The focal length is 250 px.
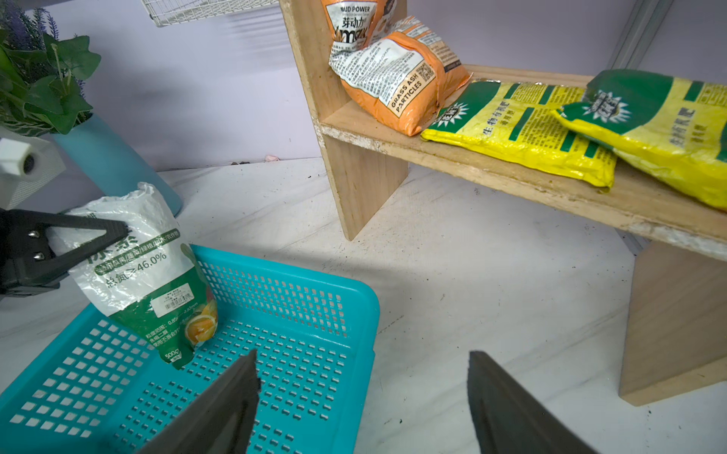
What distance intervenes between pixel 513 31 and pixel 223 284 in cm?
61.1

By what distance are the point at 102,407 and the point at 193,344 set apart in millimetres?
119

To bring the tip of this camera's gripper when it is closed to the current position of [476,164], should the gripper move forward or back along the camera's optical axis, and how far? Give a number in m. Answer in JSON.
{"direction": "forward", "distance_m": 0.117}

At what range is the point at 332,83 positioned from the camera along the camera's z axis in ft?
0.97

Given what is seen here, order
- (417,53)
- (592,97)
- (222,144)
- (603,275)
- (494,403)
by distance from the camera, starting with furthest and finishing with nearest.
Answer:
(222,144), (603,275), (417,53), (592,97), (494,403)

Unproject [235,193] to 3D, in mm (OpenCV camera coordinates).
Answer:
(-297, -66, 612)

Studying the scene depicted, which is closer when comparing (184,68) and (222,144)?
(184,68)

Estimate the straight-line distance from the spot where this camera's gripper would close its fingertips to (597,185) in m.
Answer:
0.19

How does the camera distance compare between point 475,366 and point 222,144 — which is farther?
point 222,144

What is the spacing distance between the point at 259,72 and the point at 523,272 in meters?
0.59

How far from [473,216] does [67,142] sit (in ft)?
2.29

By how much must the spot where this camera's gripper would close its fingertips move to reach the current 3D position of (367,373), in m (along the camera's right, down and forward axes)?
(0.007, 0.077, 0.136)

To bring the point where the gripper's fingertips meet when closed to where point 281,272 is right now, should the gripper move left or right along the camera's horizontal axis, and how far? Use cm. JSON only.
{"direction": "left", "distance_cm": 9.3}

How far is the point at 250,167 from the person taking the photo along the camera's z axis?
2.213ft

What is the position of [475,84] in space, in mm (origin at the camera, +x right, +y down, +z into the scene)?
(120, -133, 262)

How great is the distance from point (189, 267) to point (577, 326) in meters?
0.49

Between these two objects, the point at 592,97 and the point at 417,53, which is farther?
the point at 417,53

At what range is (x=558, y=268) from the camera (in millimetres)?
370

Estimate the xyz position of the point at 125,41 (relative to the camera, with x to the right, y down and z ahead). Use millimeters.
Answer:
(-464, -335, 504)

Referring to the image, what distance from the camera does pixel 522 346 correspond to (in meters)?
0.31

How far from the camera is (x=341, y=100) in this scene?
314 mm

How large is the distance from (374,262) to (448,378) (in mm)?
183

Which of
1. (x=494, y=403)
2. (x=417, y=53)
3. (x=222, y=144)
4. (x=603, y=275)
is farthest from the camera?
(x=222, y=144)

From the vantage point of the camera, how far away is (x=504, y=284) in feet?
1.20

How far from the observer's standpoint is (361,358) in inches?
9.38

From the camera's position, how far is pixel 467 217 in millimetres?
455

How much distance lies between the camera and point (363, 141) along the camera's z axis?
27.3 centimetres
